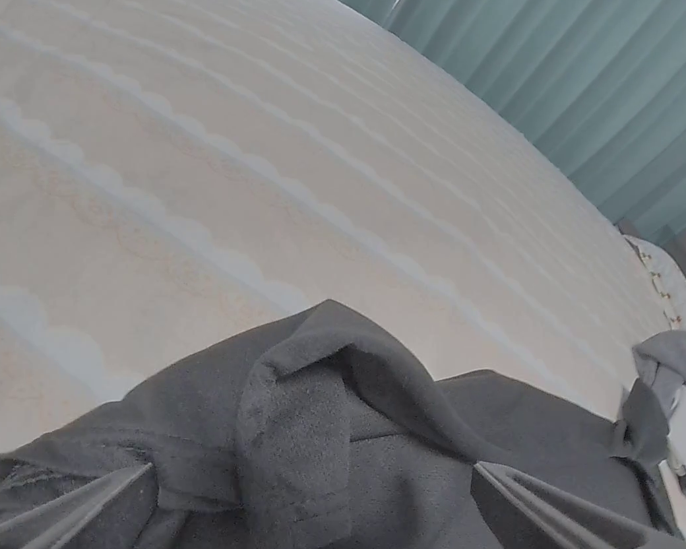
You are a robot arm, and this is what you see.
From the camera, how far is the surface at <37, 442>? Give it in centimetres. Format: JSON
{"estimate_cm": 7.2}

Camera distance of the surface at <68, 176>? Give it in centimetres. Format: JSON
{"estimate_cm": 13.4}

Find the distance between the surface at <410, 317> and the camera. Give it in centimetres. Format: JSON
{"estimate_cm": 19.4}

